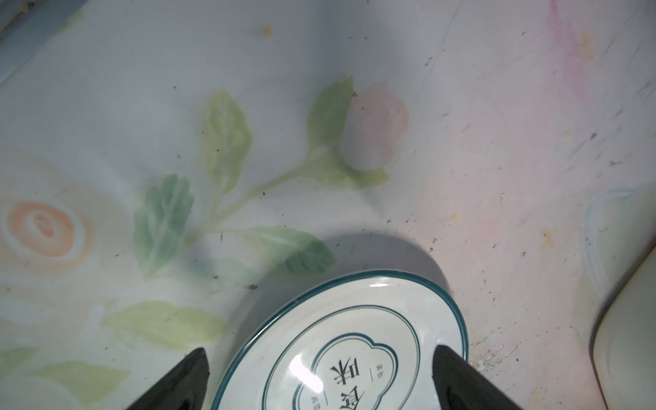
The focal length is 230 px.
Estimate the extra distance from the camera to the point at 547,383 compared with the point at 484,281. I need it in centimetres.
approximately 7.0 centimeters
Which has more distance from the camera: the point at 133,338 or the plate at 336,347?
the plate at 336,347
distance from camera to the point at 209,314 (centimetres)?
approximately 12.8 centimeters
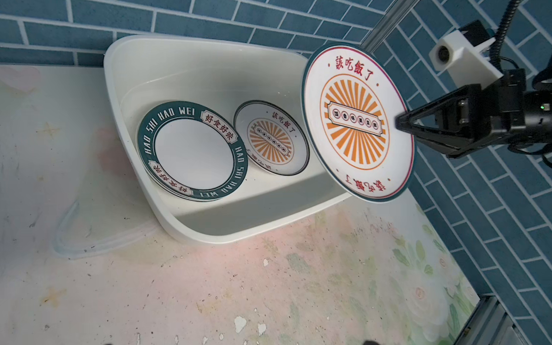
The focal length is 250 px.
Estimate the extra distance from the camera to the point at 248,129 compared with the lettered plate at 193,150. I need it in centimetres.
approximately 9.2 centimeters
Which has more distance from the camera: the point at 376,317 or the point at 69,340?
the point at 376,317
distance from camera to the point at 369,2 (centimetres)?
approximately 69.6 centimeters
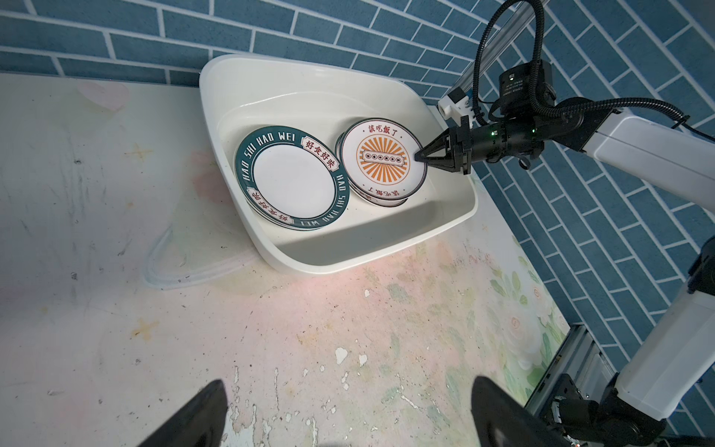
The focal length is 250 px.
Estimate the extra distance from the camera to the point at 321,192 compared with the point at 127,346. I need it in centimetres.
approximately 15.6 centimeters
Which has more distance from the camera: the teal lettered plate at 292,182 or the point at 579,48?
the point at 579,48
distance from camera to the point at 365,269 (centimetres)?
approximately 42.1 centimeters
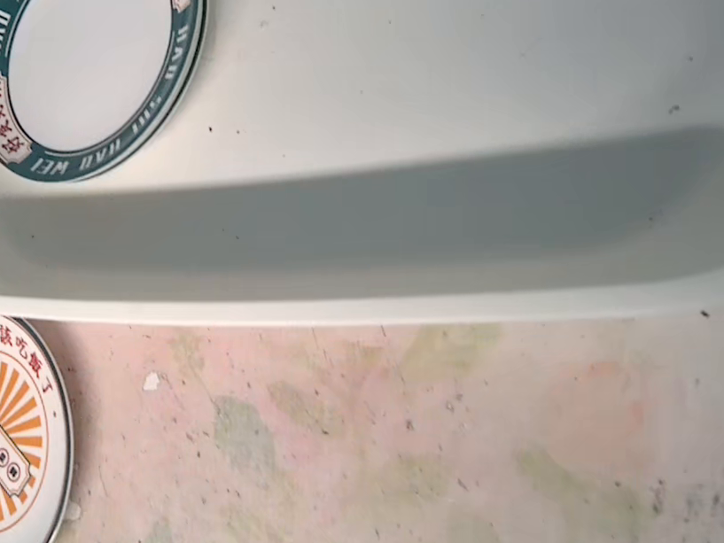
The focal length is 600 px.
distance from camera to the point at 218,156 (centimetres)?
approximately 34.2 centimeters
